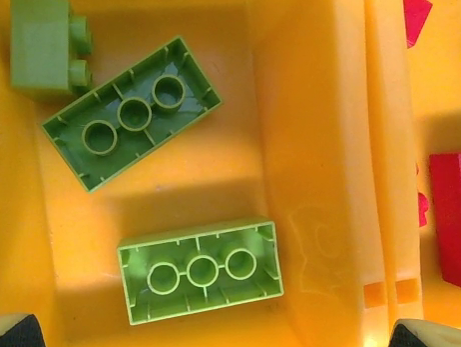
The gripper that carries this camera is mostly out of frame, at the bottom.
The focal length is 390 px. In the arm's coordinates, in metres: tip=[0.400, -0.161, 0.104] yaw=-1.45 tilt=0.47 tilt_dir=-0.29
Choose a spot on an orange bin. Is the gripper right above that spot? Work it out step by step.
Orange bin: pixel (295, 35)
Going straight down, the gripper lands at: (181, 275)
Offset right in the image ≈ 0.034 m
Offset up in the image ≈ 0.086 m
Image right, in the arm's axes = (cos(yaw), sin(yaw)) = (cos(-1.45), sin(-1.45)) = (0.121, -0.993)
Image up, in the arm's axes = (-sin(yaw), cos(yaw)) = (0.993, 0.121)
Move = offset right · image right + offset up · image up = 0.034 · (0.121, -0.993) + 0.086 · (0.993, 0.121) = (0.090, -0.023) m
Target = tip + move = (0.400, -0.161) + (0.090, -0.023) = (0.490, -0.184) m
Distance to move = √(0.090² + (-0.023)²) = 0.093 m
Lined up (within 0.02 m)? 0.093 ≥ 0.02, so no
